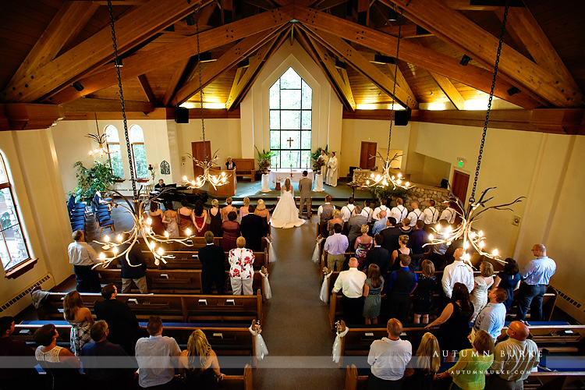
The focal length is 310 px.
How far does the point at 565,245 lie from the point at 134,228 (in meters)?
7.35

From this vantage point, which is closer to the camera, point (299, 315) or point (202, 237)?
point (299, 315)

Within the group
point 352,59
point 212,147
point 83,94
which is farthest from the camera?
point 212,147

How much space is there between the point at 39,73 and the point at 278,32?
24.2 feet

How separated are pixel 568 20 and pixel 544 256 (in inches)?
139

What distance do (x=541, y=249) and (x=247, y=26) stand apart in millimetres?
7823

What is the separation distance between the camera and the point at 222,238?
251 inches

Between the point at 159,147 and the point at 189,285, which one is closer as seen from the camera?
the point at 189,285

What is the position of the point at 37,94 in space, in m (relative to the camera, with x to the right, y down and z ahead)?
(-4.53, -1.78, 5.45)

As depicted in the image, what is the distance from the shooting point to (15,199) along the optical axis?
565cm

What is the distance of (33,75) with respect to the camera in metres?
5.25

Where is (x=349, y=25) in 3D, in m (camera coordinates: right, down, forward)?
(1.40, -4.16, 7.54)

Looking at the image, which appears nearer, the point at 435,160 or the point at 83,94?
the point at 83,94

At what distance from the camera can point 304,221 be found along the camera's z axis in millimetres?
10234

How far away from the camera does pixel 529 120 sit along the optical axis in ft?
22.4

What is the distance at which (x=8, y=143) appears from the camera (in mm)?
5469

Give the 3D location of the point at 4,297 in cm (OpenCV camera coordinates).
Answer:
(-497, 177, 531)

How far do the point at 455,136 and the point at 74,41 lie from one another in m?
10.1

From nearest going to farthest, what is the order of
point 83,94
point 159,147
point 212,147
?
point 83,94 < point 159,147 < point 212,147

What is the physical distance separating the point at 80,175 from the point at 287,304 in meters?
9.39

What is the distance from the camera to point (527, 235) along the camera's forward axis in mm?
6547

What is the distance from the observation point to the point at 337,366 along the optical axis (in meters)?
4.41

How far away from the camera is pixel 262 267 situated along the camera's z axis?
578cm
